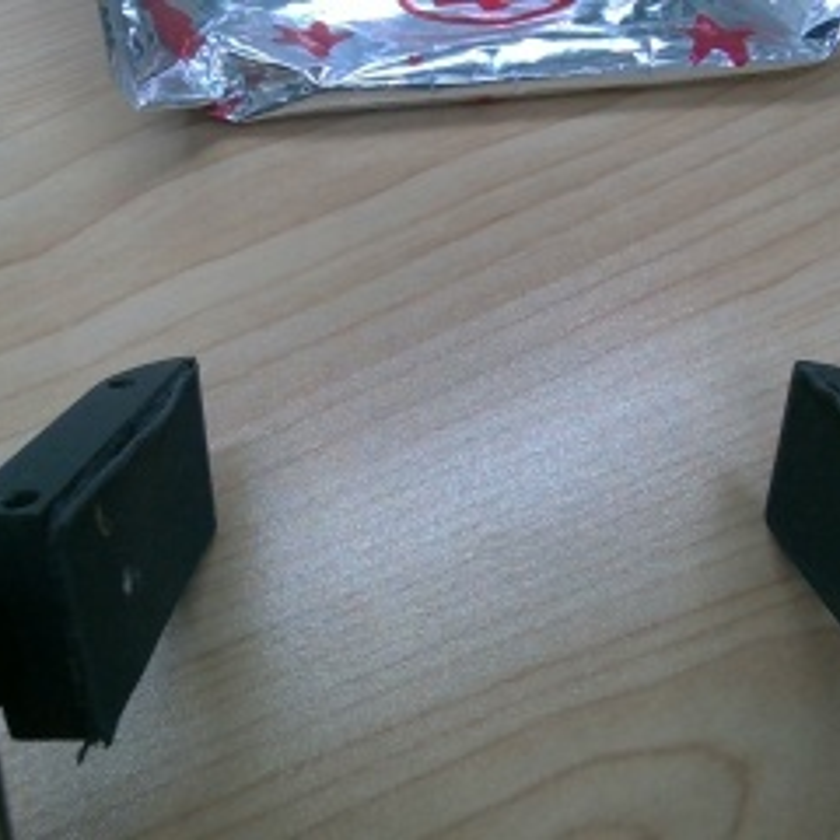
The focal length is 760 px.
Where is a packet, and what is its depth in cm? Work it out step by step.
Location: (491, 43)
Edges: (110, 61), (824, 61)
Span in pixels = 824 − 110 = 714 px
True span ≈ 12.2 cm
Depth = focal length × true span / span in pixels = 760 × 12.2 / 714 = 13.0 cm
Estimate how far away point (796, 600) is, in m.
0.102
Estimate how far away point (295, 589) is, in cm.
10.1
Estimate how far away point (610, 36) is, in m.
0.136
